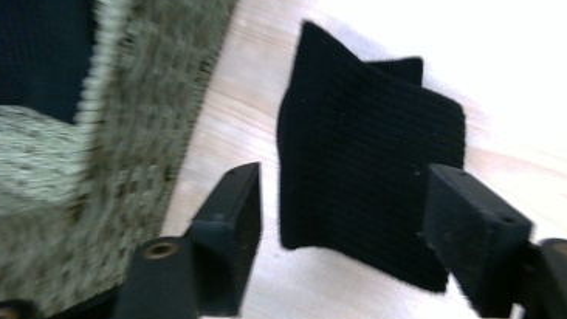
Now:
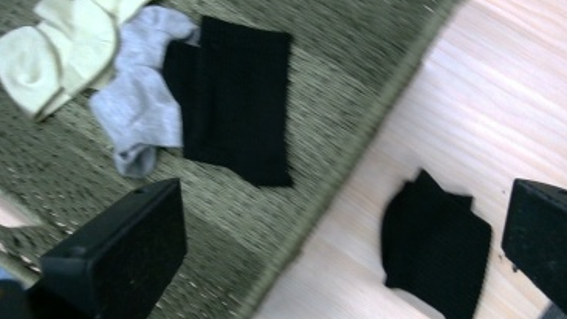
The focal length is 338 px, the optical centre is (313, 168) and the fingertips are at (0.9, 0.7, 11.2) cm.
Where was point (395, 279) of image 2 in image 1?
[296, 236]
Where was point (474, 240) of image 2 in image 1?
[430, 133]
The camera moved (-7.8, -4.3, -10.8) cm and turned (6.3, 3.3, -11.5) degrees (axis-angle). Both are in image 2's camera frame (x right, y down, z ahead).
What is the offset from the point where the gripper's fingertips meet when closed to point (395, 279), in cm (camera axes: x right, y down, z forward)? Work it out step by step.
In image 1: (296, 236)
Lens distortion: small
Corrected for the turn = (296, 236) rotated by (-6.3, -3.3, 11.5) degrees = (258, 269)
Parallax in x = 258 - 395 = -137 px
Pixels from centre = 258 - 313 = -55 px
Depth = (focal length * move right - pixels from centre * move ahead) / parallax = (338 * (-7.8) - (-55) * (-10.8)) / (-137) = (-2636.4 - 594) / (-137) = -3230.4 / (-137) = 23.6 cm
Right of the camera = (x - centre x) * depth / focal length = (395 - 313) * 23.6 / 338 = 5.7 cm
Down from the camera = (y - centre y) * depth / focal length = (279 - 168) * 23.6 / 338 = 7.8 cm
From the fingertips = (right, down, depth) - fingertips = (5.7, 7.8, 23.6) - (0.9, 0.7, 11.2) = (4.8, 7.1, 12.4) cm
Between the fingers? no
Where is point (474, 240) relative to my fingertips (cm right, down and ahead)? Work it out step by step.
In image 1: (430, 133)
Lens distortion: small
Corrected for the turn = (430, 133) rotated by (-6.3, -3.3, 11.5) degrees = (409, 192)
Parallax in x = 409 - 474 = -65 px
Pixels from centre = 409 - 313 = 96 px
Depth = (focal length * move right - pixels from centre * move ahead) / parallax = (338 * (-7.8) - 96 * (-10.8)) / (-65) = (-2636.4 - (-1036.8)) / (-65) = -1599.6 / (-65) = 24.6 cm
Right of the camera = (x - centre x) * depth / focal length = (474 - 313) * 24.6 / 338 = 11.7 cm
Down from the camera = (y - centre y) * depth / focal length = (240 - 168) * 24.6 / 338 = 5.2 cm
From the fingertips = (right, down, depth) - fingertips = (11.7, 5.2, 24.6) - (0.9, 0.7, 11.2) = (10.8, 4.5, 13.4) cm
Between the fingers? no
